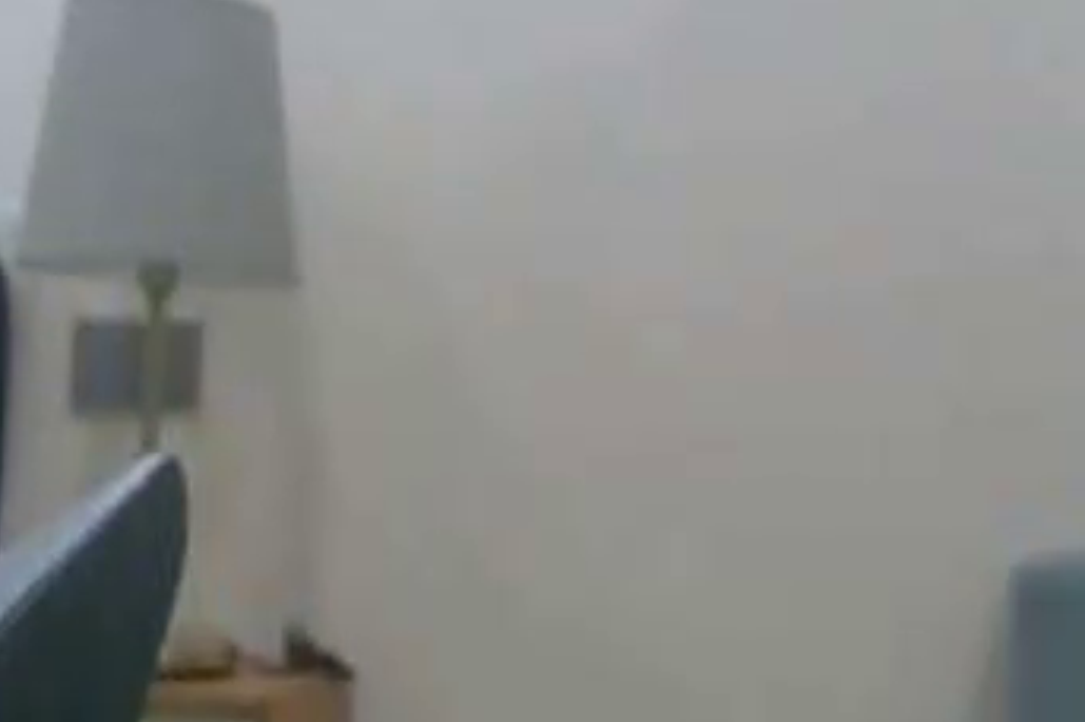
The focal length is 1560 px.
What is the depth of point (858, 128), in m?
2.010
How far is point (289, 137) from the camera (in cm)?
206.2
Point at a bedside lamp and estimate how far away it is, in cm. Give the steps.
Position in the image: (159, 147)
Edge pixels: (23, 215), (289, 215)
Size in the image = 289 - 23 = 266 px
True size ~ 29.2 cm
Depth = focal length * true size / size in the image = 1560 * 29.2 / 266 = 171.2 cm
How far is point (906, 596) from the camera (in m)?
1.965
